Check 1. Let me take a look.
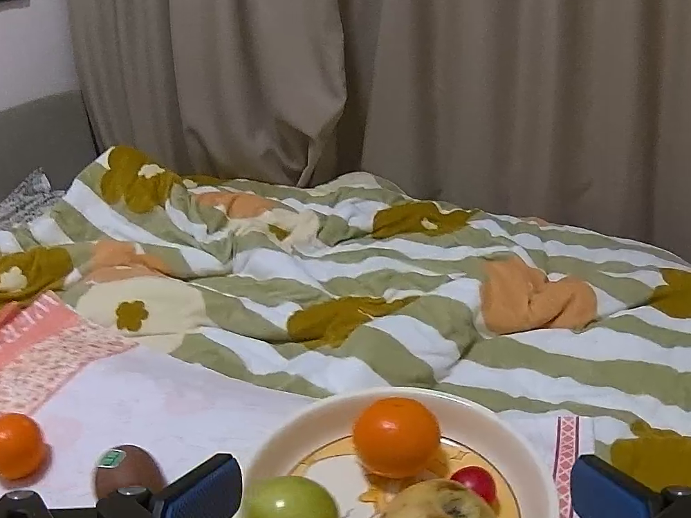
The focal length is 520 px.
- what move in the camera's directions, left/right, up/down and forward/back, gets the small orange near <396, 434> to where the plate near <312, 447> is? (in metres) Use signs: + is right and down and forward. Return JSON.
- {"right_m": -0.061, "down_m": 0.016, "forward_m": 0.035}
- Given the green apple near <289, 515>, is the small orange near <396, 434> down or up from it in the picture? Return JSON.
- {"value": "up"}
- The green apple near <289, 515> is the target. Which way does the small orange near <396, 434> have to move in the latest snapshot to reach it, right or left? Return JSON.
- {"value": "left"}
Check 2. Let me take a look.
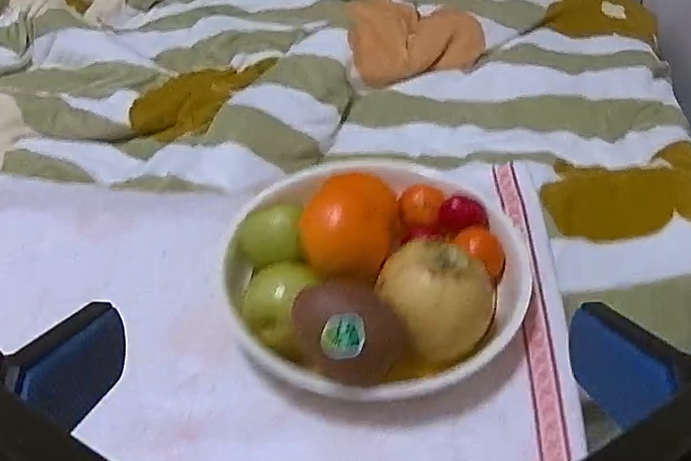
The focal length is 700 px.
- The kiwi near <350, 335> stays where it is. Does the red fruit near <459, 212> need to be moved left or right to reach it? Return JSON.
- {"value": "left"}
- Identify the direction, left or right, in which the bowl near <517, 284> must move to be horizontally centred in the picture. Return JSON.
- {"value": "left"}
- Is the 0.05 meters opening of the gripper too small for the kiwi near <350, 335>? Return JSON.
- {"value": true}
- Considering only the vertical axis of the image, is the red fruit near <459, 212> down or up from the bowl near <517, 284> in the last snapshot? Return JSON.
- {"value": "up"}
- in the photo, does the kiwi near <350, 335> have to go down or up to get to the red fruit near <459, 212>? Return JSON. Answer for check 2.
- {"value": "up"}
